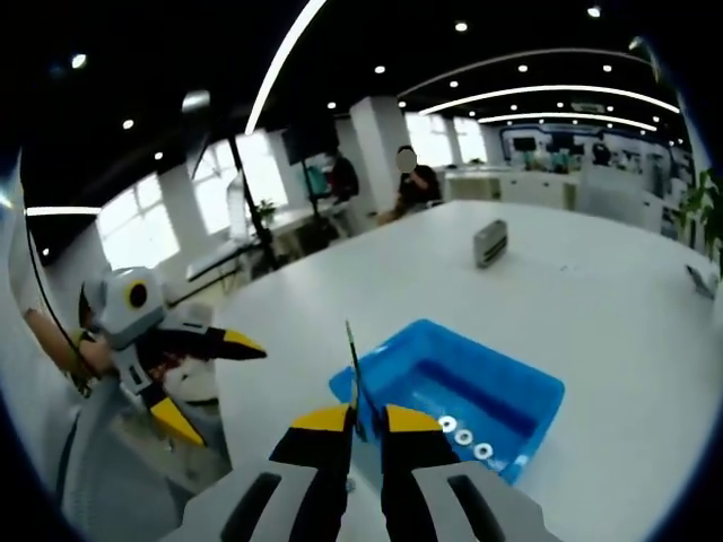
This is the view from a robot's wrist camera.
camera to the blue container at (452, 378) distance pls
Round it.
22 cm.
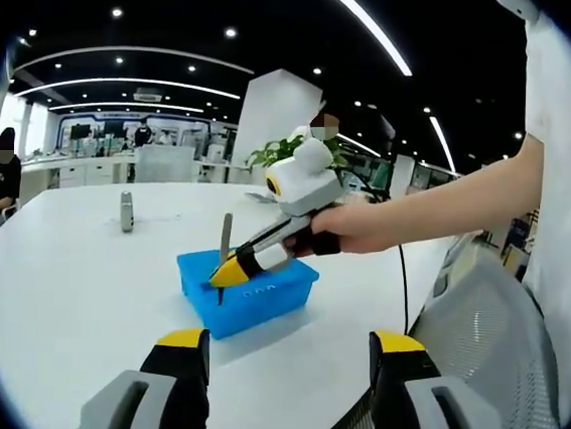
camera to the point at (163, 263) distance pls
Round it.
32 cm.
